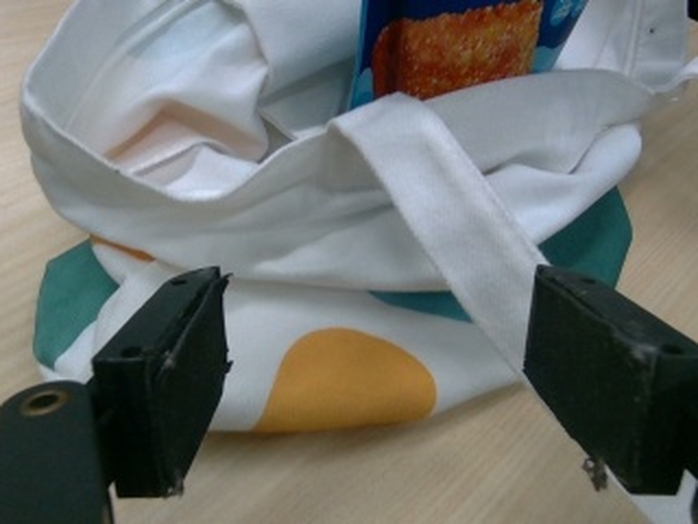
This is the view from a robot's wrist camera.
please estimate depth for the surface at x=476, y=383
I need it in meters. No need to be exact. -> 0.17
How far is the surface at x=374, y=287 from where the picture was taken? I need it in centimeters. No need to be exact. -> 17
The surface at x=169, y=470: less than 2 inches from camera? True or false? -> false
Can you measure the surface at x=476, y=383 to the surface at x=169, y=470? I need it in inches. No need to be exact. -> 5
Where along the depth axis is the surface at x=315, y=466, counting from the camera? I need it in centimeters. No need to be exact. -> 16
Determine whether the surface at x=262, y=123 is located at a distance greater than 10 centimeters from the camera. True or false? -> true
